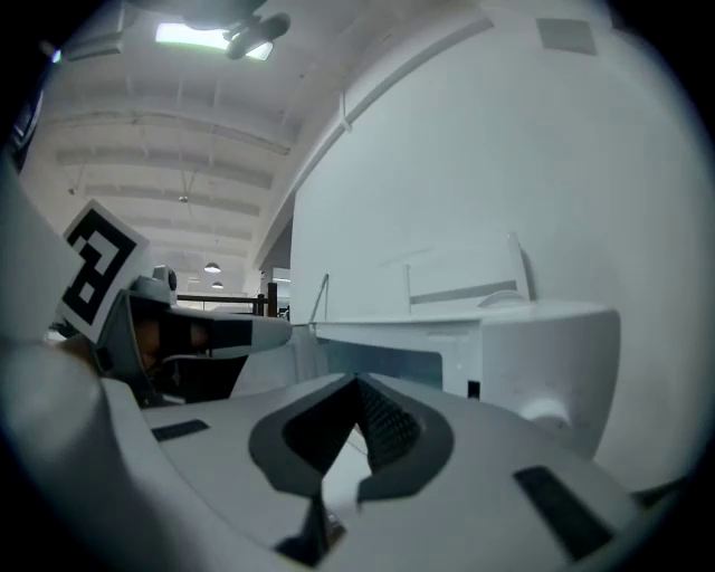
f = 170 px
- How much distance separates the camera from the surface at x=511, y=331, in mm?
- Approx. 84 mm.
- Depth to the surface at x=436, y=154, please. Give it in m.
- Approx. 0.502 m.
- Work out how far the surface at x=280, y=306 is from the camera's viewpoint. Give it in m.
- Approx. 6.249 m.
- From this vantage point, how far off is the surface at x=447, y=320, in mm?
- Approx. 146 mm.
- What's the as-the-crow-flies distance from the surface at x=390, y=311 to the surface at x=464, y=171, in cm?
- Approx. 55.2 cm.
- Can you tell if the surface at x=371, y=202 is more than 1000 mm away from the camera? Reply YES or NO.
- NO.
